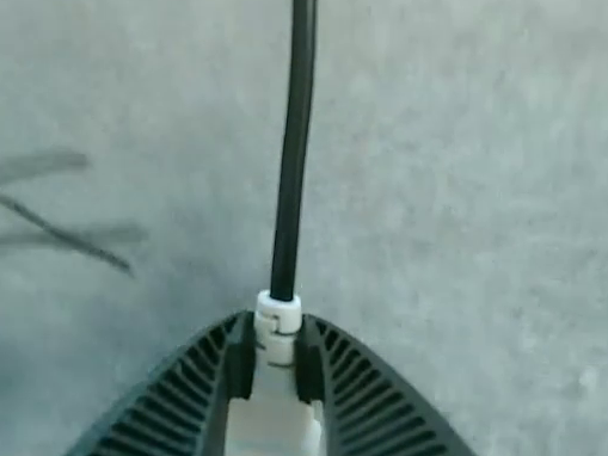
[request] What's the z-distance of point [369, 5] from the camera? I need it in cm.
[reply] 37.3
[request] Tell me the distance between point [541, 26] and point [369, 5]. I need it in cm.
[reply] 11.3
[request] camera to point [541, 26] longer than camera to point [415, 444]? Answer yes or no.
[reply] yes
[request] Quick one: depth of point [194, 99]? I need it in cm.
[reply] 36.4
[request] Give the depth of point [538, 197] relative to the camera. I need it in cm.
[reply] 28.4
[request] What's the z-distance of point [366, 10] from the camera? I need it in cm.
[reply] 37.2
